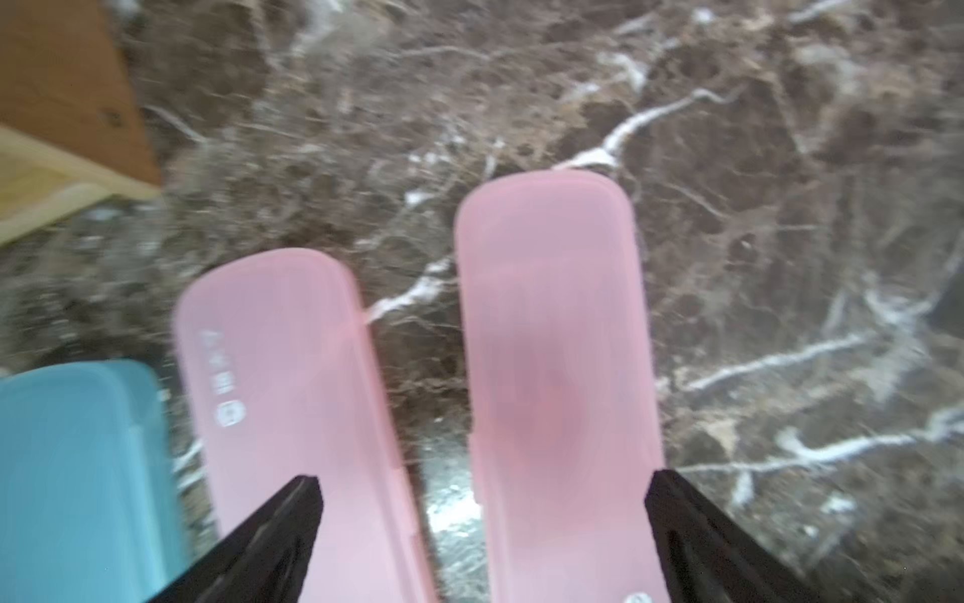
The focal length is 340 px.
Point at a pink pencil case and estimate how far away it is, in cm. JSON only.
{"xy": [279, 367], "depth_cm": 14.2}
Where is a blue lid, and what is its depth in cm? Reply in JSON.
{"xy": [92, 526], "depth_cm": 13.9}
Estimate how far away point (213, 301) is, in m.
0.143
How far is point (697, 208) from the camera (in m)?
0.158
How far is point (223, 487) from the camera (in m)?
0.142
